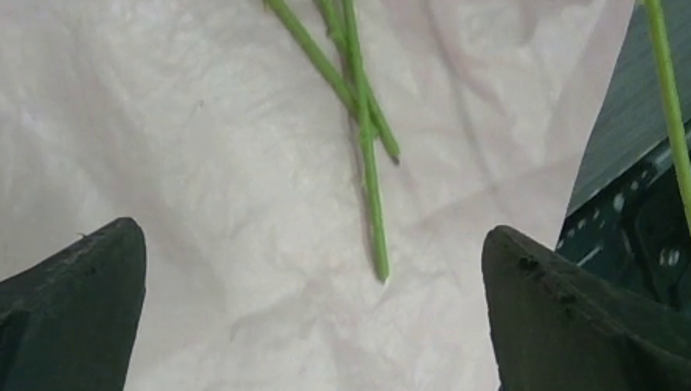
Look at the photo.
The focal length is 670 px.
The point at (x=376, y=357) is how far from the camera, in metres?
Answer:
0.301
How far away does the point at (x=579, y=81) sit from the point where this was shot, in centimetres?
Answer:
33.8
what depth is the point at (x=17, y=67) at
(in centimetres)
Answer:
22.0
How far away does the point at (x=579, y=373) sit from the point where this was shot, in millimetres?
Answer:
95
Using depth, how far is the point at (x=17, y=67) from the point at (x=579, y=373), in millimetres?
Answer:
202
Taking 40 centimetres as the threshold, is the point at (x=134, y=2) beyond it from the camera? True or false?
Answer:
false
